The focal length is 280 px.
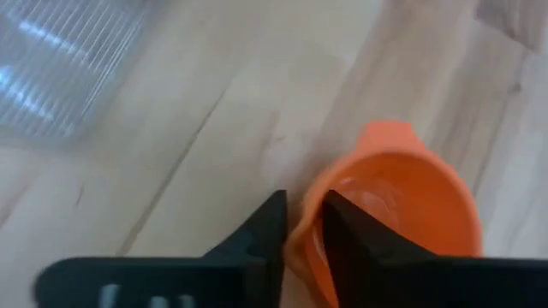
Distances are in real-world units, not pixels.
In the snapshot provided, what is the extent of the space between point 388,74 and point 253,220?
0.096 meters

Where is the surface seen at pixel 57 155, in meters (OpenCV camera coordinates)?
(-0.085, 0.000, 0.106)

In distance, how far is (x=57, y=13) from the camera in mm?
116

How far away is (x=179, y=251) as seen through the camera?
0.347 feet

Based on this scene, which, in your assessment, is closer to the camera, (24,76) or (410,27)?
(24,76)

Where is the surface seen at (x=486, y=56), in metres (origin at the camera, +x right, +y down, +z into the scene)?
(0.104, -0.051, 0.138)

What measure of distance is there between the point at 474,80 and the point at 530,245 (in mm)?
80

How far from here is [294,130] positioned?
12.0 cm

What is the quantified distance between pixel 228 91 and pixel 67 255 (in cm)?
8.7

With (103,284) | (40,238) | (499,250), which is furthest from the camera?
(499,250)

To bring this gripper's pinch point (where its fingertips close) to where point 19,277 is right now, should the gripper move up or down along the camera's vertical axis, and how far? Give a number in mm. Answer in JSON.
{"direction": "down", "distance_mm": 24}

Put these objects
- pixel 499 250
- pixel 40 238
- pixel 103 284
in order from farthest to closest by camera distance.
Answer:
pixel 499 250, pixel 40 238, pixel 103 284

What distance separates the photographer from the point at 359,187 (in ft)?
0.376

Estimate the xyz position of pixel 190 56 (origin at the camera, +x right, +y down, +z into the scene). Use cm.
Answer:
(-3.8, -4.3, 12.0)

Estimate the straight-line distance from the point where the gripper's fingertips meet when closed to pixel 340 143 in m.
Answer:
0.032

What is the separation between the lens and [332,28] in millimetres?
130

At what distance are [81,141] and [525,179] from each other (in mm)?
195

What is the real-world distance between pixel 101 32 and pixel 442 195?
154mm

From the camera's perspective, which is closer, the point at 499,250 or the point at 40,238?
the point at 40,238

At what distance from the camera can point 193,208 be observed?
0.109 m

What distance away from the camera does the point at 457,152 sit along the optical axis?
12.7cm

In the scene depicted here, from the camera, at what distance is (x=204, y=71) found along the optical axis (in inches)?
4.70

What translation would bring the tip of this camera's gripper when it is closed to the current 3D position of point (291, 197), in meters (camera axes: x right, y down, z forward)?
(-0.005, -0.002, 0.006)

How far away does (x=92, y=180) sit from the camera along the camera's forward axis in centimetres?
10.6

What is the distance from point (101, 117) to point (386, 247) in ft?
0.370

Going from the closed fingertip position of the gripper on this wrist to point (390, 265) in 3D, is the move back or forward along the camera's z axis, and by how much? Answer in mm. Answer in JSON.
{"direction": "back", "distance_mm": 52}

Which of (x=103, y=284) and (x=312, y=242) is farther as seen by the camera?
(x=312, y=242)
